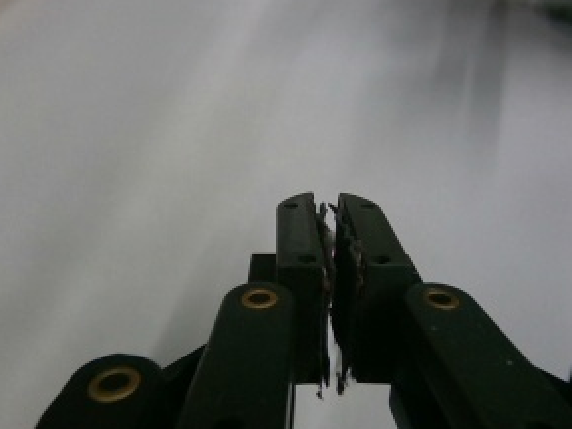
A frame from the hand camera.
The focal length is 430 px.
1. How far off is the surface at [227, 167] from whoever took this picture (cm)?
19.0 centimetres
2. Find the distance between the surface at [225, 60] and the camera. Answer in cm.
22.3 centimetres
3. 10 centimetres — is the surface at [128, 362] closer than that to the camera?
Yes
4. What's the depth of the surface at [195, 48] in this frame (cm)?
22.4 centimetres
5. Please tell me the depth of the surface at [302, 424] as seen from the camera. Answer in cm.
14.3 centimetres
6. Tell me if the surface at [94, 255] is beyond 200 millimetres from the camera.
No
